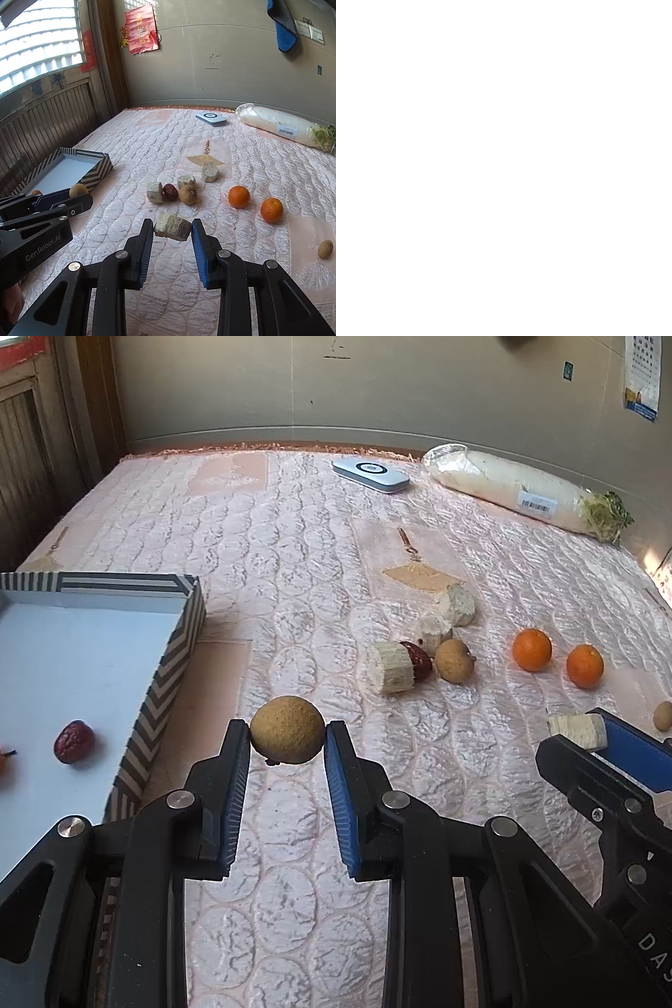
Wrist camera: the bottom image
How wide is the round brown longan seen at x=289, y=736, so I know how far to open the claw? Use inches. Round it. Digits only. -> 1
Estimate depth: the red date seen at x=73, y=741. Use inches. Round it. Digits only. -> 7
